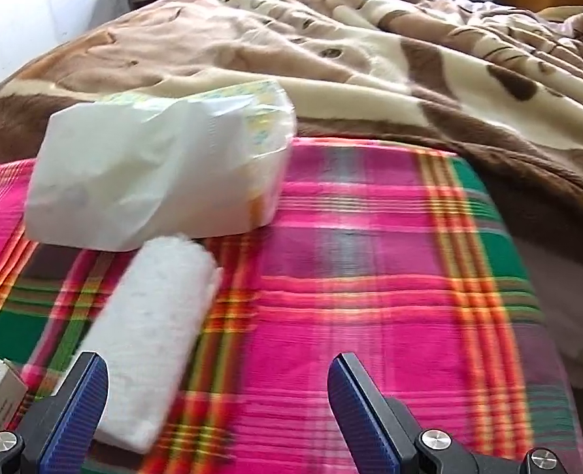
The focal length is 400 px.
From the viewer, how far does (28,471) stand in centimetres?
5.7

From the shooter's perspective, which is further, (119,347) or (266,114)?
(266,114)

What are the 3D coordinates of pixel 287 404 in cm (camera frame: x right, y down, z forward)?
(0.0, 6.4, 14.7)

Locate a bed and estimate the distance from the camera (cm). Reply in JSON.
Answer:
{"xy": [419, 42], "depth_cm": 58.7}

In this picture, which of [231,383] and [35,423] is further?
[231,383]

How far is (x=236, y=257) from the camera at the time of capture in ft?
0.677

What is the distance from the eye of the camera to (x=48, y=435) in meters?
0.067

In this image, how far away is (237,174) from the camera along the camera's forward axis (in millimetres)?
187

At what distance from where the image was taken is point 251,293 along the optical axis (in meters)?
0.188

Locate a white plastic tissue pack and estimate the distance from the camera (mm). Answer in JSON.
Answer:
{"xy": [158, 170], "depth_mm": 192}

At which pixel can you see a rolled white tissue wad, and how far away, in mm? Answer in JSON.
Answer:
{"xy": [155, 333], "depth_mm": 152}

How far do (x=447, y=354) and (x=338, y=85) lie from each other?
1.209ft

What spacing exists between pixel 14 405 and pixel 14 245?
12.6cm

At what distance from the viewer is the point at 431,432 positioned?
0.262 feet

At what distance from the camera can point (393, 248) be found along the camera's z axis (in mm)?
211

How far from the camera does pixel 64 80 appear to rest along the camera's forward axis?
20.07 inches

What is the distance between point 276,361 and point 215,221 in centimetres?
7.5

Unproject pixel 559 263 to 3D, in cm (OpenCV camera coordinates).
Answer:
(25.4, 1.9, 31.8)

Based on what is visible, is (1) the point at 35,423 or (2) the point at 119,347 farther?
(2) the point at 119,347

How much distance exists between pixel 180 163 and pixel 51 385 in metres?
0.122
